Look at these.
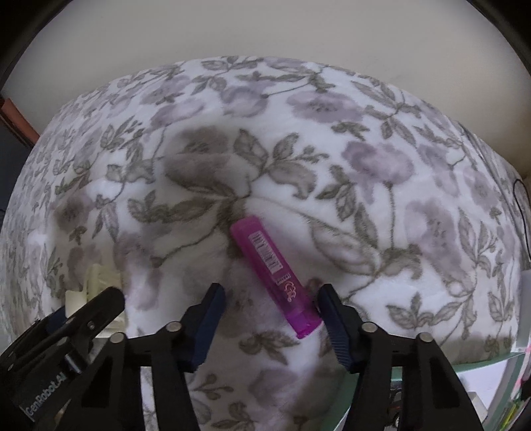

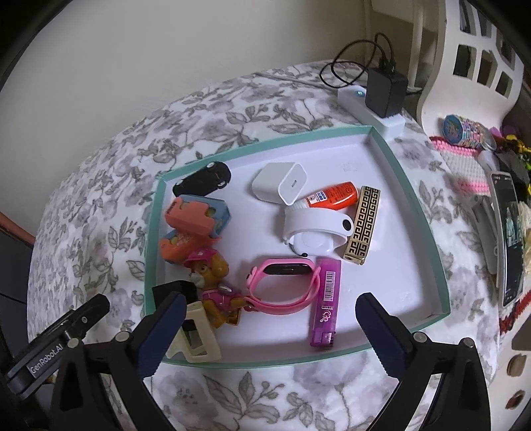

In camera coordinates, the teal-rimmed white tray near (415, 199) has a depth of 16.6 cm.
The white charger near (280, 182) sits 18.3 cm from the camera.
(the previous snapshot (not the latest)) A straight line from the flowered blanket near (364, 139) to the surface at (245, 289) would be 15.8 cm long.
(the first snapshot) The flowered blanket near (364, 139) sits 15.3 cm from the camera.
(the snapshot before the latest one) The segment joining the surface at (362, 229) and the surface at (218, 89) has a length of 20.8 cm.
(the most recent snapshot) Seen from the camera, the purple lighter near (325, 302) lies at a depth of 16.4 cm.
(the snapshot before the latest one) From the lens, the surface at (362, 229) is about 13.1 cm away.
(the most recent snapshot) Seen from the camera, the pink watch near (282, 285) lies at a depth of 18.8 cm.
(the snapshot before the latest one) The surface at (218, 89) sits 18.4 cm from the camera.
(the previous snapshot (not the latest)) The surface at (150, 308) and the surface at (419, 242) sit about 20.5 cm from each other.
